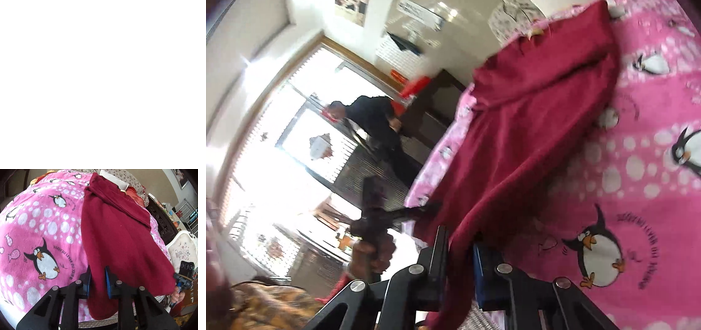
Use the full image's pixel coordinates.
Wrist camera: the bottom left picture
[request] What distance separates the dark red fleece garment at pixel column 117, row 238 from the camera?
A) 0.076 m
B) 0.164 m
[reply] B)
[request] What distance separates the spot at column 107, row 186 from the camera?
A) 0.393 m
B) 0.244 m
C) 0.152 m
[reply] B)
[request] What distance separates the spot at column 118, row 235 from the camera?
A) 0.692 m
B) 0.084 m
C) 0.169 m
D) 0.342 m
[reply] C)
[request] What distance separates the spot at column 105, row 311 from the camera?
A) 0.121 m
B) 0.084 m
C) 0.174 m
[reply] B)
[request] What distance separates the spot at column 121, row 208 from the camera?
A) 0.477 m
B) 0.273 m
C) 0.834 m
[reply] B)
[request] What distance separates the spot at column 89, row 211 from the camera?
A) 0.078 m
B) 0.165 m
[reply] B)
